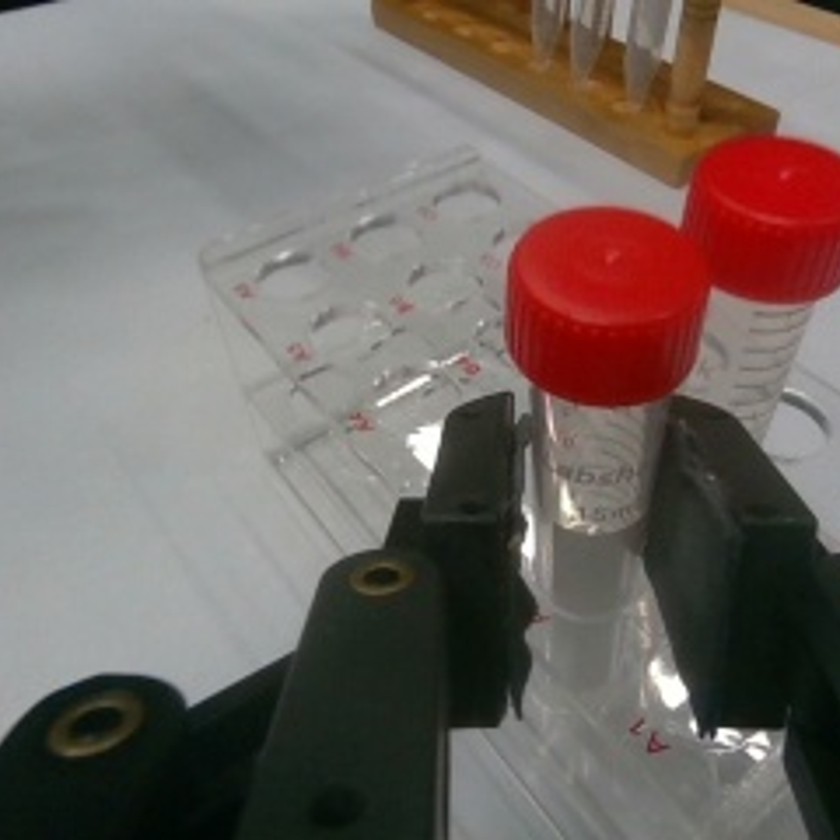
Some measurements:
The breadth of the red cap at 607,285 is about 0.6in.
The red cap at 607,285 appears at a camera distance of 2.4in.
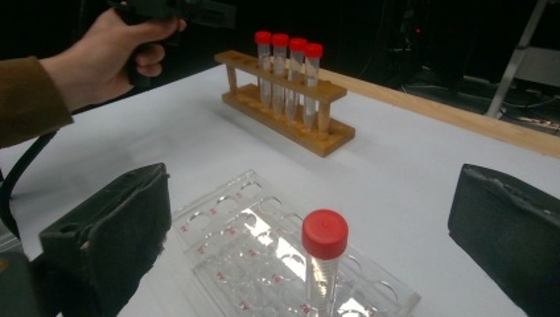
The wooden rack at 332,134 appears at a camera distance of 15.4in.
